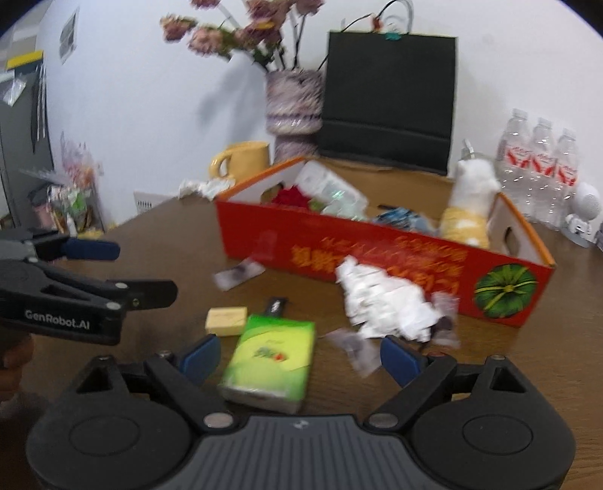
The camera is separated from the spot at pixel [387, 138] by 47 centimetres.
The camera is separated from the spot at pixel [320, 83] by 50 centimetres.
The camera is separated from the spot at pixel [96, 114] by 102 centimetres.
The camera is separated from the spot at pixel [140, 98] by 84 centimetres.
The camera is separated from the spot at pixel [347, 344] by 20 centimetres.
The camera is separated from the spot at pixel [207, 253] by 33 centimetres.
